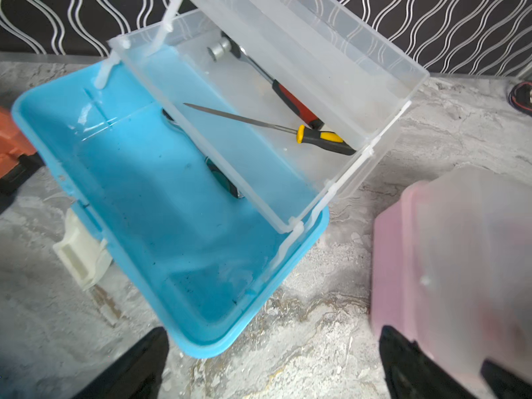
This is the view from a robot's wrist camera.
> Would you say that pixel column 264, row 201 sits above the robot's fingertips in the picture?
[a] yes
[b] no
a
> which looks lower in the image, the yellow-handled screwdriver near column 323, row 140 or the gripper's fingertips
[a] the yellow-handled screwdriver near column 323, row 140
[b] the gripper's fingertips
b
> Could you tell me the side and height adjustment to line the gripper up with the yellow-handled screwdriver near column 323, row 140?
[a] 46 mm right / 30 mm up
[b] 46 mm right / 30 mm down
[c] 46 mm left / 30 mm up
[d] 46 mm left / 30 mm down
a
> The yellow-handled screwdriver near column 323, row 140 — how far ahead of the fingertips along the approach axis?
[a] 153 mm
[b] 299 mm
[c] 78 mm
a
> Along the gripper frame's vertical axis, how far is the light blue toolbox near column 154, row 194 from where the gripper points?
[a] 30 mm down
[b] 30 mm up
a
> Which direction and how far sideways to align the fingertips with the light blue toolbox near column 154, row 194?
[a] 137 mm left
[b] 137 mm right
a
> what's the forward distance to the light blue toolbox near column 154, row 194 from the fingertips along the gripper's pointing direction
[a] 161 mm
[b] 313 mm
a
